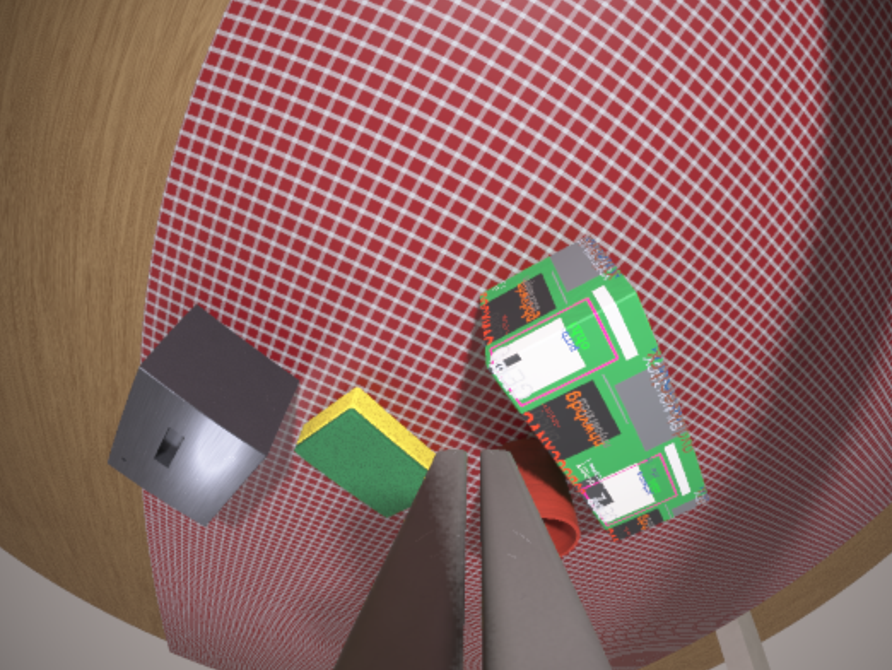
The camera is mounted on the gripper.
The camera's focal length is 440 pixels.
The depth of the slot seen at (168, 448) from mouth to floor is 1.1 centimetres.
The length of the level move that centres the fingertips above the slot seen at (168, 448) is 21.2 centimetres.
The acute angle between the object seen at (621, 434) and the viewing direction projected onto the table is 36 degrees.
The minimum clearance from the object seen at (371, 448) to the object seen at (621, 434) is 9.7 centimetres.
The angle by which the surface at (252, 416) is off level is 90 degrees.
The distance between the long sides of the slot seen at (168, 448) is 1.2 centimetres.
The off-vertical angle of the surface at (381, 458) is 90 degrees.
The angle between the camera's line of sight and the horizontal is 59 degrees.
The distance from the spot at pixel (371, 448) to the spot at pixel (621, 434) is 16.4 centimetres.
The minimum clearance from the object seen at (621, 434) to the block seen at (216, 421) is 14.0 centimetres.
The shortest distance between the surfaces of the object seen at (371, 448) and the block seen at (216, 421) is 2.4 centimetres.
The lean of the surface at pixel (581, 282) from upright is 0 degrees.
